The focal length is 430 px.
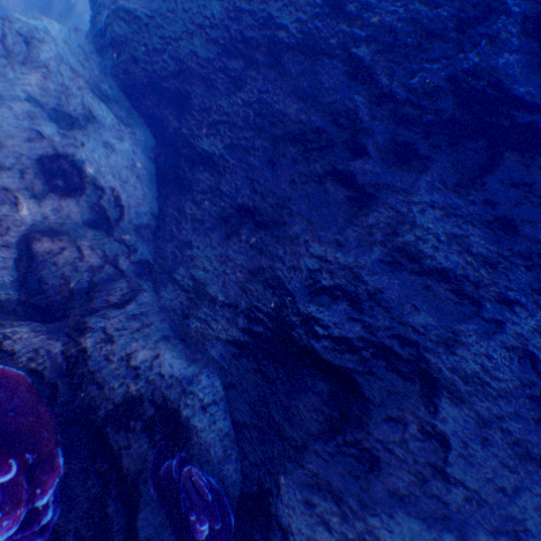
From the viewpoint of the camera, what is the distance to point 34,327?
3.82m

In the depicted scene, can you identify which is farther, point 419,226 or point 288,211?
point 288,211

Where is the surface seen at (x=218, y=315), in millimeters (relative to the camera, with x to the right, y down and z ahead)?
(-535, 465, 4307)

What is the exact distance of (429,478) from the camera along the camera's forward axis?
3616 millimetres

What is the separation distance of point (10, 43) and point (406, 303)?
5.36m

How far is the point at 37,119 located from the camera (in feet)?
16.2

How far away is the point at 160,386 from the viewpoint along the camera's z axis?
3.92 m

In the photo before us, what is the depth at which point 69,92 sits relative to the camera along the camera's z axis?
5.33m

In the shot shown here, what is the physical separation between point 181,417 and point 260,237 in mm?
2033

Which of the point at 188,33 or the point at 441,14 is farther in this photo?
the point at 188,33

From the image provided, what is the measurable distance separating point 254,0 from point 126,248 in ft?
10.3

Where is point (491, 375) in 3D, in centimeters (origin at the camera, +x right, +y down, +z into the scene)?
(184, 89, 369)

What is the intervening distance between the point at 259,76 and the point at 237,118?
0.50 metres

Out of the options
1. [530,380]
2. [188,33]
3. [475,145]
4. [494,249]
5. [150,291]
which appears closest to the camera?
[530,380]

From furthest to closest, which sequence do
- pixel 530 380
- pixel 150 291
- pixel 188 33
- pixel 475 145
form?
pixel 188 33 > pixel 150 291 > pixel 475 145 > pixel 530 380

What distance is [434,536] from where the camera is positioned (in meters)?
3.47

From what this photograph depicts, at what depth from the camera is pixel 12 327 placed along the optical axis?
3649mm

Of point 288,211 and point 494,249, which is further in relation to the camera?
point 288,211

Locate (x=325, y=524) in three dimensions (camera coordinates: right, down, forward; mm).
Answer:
(451, 2129, 3539)

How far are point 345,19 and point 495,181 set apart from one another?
2.19 m

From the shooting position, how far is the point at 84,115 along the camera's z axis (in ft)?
17.7

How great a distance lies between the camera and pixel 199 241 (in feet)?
16.4

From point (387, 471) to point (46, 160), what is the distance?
469 cm
